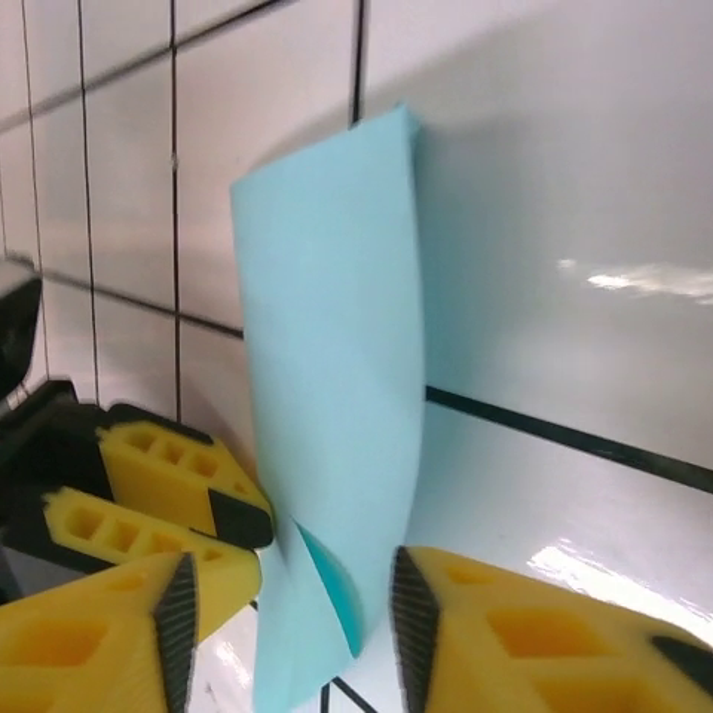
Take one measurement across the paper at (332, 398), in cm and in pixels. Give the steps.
Actual size ≈ 15.1 cm
Opposite edges: (322, 143), (343, 667)
Apparent size = √((343 - 322)² + (667 - 143)²) = 524 px
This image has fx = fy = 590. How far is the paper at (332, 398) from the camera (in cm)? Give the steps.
Distance from the camera = focal length · actual size / apparent size = 590 · 15.1 / 524 = 17.0 cm
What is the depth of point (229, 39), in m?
0.187
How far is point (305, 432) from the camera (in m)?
0.178
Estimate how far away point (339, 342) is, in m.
0.161
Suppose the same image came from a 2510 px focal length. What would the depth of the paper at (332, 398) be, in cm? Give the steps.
Distance from the camera = focal length · actual size / apparent size = 2510 · 15.1 / 524 = 72.3 cm
